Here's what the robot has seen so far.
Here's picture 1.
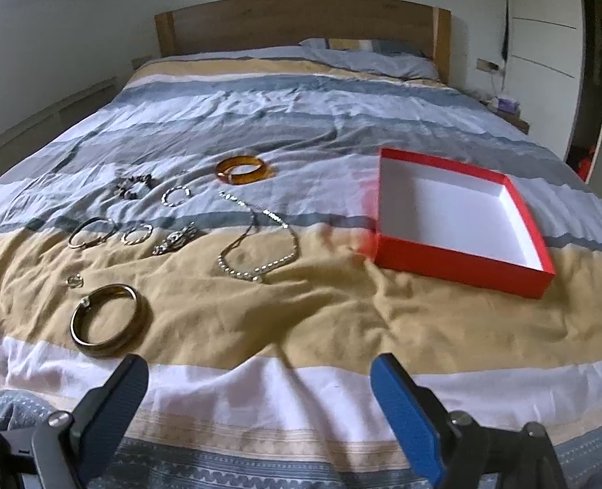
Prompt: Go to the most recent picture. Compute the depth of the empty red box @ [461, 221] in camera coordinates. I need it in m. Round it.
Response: It's about 0.35 m away.

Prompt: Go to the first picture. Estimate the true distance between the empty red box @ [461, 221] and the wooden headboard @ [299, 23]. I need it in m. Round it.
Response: Roughly 1.73 m in a straight line.

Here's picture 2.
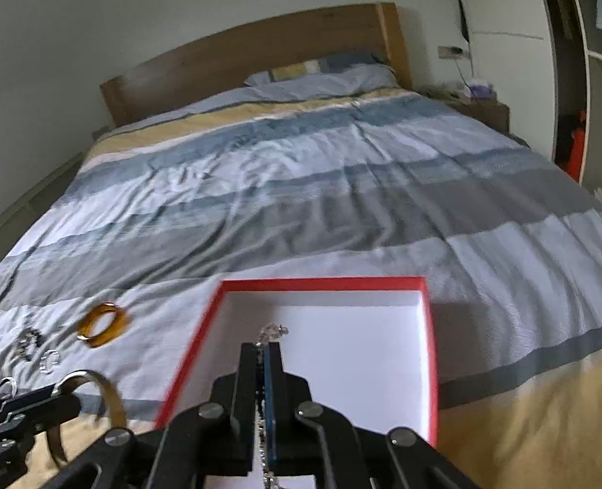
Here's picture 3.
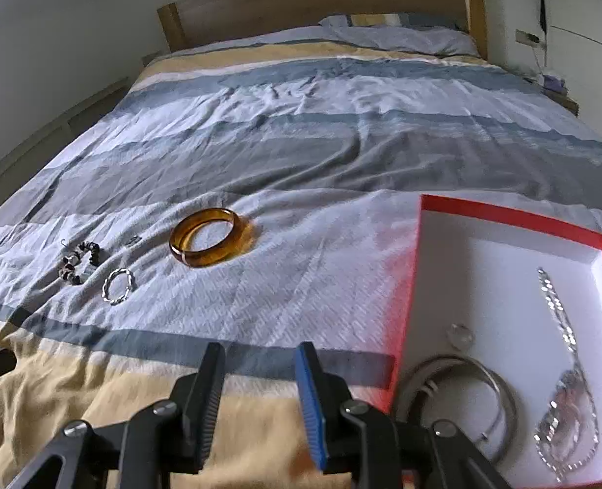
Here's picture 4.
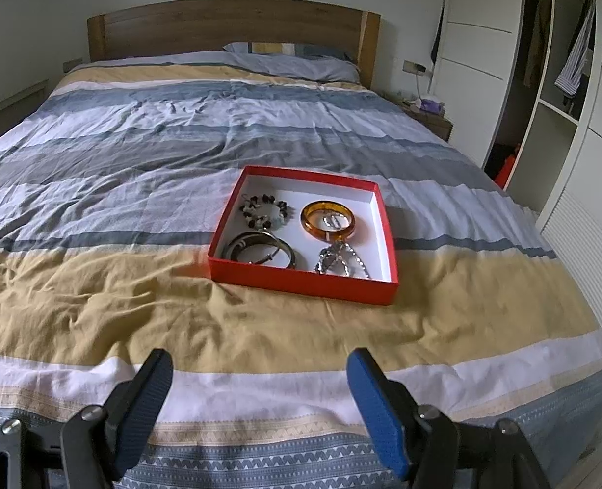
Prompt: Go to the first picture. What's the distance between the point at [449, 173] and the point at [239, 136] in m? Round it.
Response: 0.38 m

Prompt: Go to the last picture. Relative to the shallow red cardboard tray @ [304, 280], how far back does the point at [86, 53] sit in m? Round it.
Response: Roughly 1.04 m farther from the camera.

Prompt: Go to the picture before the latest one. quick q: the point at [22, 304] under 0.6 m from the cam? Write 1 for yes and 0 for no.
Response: 1

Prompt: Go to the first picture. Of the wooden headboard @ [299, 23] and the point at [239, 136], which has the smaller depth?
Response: The nearer one is the point at [239, 136].

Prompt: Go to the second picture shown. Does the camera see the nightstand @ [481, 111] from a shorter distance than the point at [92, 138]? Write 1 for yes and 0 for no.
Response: 1

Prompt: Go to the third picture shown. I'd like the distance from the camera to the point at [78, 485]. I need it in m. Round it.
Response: Depth: 0.04 m.

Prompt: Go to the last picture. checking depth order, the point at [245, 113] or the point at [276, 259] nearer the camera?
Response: The point at [276, 259], it seems.

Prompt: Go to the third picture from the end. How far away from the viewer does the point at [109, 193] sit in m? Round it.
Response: 0.84 m.

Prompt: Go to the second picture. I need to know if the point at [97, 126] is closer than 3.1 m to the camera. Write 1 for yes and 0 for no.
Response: 1

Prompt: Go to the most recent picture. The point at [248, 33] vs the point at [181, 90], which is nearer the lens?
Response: The point at [181, 90] is nearer.

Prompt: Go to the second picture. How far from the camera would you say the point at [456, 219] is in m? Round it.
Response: About 0.37 m.

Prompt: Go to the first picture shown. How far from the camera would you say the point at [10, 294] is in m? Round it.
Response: It's 0.24 m away.

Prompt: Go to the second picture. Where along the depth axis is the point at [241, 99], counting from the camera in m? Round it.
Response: The depth is 1.31 m.

